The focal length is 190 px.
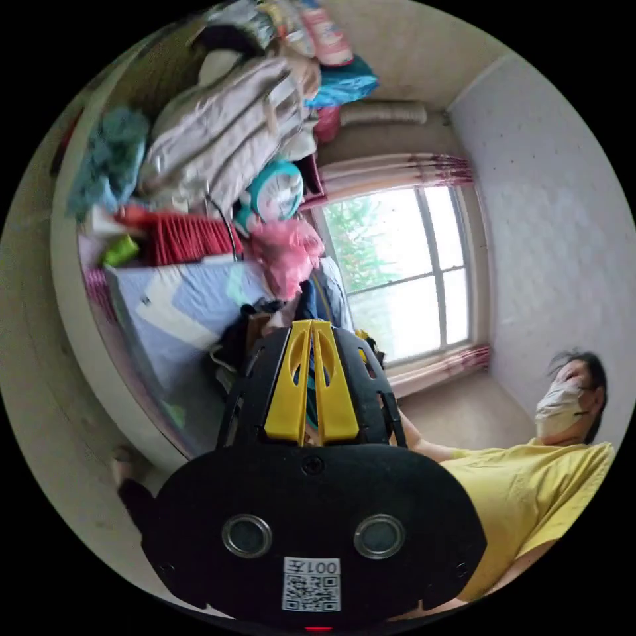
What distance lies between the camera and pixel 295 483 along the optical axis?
0.04 m

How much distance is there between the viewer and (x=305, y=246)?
105.6 cm

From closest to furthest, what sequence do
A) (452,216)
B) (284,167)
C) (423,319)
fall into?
(284,167), (452,216), (423,319)

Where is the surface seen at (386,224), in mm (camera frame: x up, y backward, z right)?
(1507, -2548, 995)

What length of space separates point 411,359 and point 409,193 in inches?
112.65

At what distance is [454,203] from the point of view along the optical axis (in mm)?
2122

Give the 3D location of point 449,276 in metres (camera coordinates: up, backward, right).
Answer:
(0.782, -2.699, 2.176)

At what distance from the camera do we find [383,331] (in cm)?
318.9

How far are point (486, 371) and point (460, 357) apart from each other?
37.06 inches

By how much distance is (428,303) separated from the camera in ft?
9.66

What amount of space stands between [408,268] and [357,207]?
4.137 feet

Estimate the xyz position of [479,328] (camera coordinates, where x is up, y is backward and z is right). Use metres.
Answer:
(-0.119, -2.776, 2.962)

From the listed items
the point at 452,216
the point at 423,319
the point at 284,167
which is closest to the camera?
the point at 284,167

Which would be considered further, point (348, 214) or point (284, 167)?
point (348, 214)

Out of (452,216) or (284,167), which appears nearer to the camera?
(284,167)

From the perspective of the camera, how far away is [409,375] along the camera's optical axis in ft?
9.62

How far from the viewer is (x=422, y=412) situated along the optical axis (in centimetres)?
281.6

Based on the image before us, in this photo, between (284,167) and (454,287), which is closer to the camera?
(284,167)

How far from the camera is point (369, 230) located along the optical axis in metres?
2.62

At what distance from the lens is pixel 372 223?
257.1cm

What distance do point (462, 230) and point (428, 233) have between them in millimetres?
613

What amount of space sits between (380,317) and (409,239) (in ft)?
4.50

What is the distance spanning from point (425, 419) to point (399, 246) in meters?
2.90
